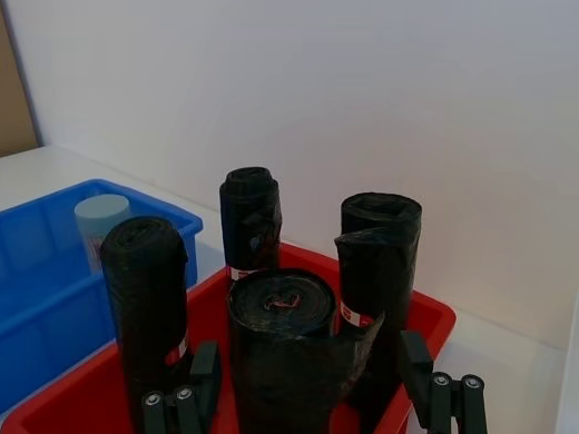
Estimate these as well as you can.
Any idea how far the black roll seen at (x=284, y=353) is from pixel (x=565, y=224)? around 28.1 centimetres
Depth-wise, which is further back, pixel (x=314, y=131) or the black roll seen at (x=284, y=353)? pixel (x=314, y=131)
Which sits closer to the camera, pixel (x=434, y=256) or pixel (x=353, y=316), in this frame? pixel (x=353, y=316)
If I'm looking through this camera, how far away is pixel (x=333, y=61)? around 40.3 centimetres
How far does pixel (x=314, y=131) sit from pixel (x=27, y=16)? around 53.7 centimetres
